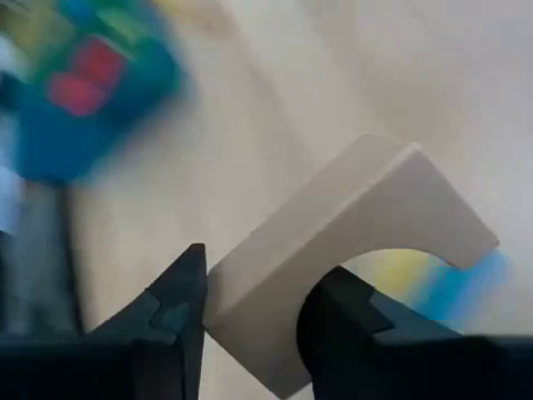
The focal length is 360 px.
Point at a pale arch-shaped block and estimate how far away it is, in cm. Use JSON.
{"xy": [348, 250], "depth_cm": 7.6}
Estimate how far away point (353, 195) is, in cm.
7.4
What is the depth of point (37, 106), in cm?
39.6
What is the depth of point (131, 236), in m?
0.308
